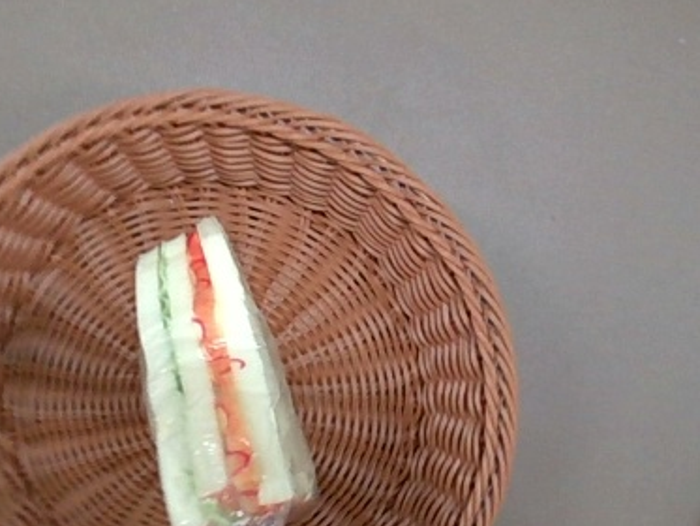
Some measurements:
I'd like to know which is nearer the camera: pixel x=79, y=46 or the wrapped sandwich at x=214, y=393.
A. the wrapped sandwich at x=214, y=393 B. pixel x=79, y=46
A

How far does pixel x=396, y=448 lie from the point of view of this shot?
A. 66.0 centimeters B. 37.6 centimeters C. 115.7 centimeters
B

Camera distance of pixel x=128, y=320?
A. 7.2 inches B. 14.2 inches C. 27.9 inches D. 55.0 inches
B

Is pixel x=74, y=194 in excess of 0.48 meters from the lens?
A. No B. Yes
A

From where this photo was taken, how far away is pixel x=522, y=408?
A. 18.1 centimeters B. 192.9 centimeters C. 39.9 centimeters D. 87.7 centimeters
C

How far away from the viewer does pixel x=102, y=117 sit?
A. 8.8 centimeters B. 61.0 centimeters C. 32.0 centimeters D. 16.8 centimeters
C

